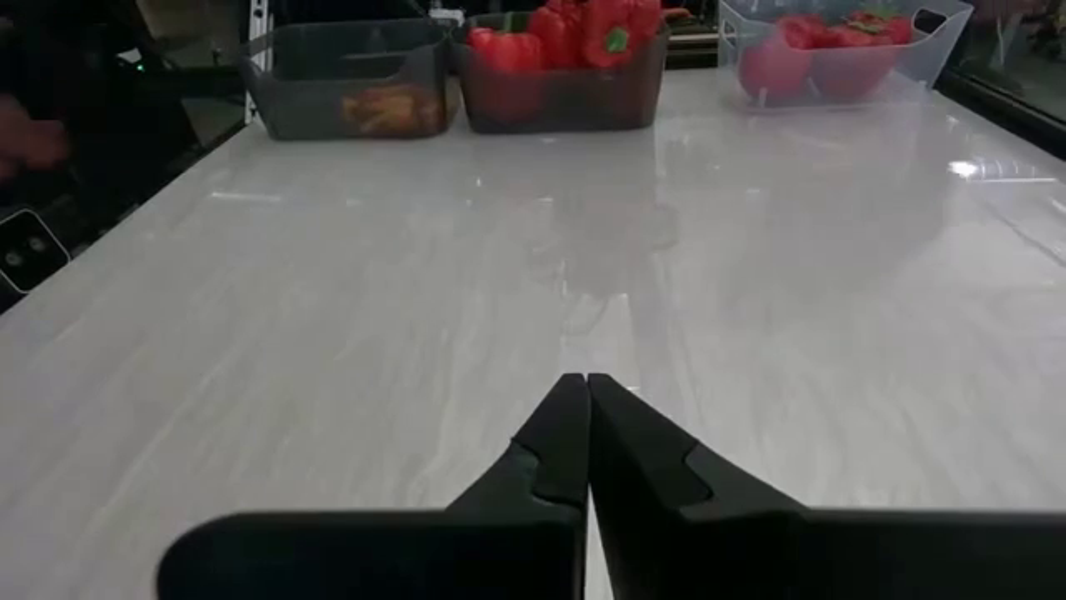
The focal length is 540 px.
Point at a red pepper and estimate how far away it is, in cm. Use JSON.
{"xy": [612, 50], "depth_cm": 45.8}
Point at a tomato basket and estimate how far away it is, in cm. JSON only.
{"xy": [787, 77], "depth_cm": 50.2}
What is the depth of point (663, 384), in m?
0.254
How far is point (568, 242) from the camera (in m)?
0.358
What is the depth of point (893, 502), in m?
0.200
